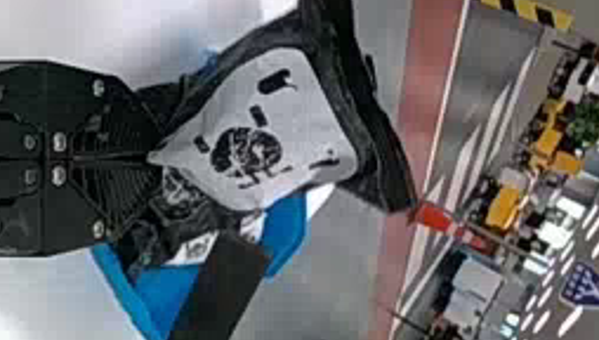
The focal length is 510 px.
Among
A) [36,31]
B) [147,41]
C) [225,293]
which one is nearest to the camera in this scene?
[225,293]

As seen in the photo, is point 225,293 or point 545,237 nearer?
point 225,293

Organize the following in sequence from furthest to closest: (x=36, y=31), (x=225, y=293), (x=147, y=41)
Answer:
(x=147, y=41), (x=36, y=31), (x=225, y=293)

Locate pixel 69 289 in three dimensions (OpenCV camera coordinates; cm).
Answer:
(-20.5, 10.6, 46.4)

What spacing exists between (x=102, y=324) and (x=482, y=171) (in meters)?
7.109

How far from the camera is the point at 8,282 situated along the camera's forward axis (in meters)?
0.406

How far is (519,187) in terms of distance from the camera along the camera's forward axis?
798.2 centimetres

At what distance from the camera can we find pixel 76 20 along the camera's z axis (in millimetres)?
356

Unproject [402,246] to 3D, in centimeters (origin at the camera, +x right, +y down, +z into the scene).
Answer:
(102.1, 76.0, 505.5)

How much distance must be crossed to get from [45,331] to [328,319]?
3.985m

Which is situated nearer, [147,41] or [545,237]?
[147,41]

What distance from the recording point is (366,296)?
4969 mm

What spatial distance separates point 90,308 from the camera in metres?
0.498

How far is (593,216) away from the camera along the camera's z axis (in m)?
8.301

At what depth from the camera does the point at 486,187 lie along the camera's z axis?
789.5cm

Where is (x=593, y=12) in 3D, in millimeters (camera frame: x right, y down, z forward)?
(1273, -682, 2132)

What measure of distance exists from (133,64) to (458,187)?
6299mm

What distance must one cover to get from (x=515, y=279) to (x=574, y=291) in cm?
359.2

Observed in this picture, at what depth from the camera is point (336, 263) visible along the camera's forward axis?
3.771 meters

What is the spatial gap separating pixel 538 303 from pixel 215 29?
27.538 ft

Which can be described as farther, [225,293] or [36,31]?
[36,31]

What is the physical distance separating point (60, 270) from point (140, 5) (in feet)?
0.763

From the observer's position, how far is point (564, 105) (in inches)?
359.44
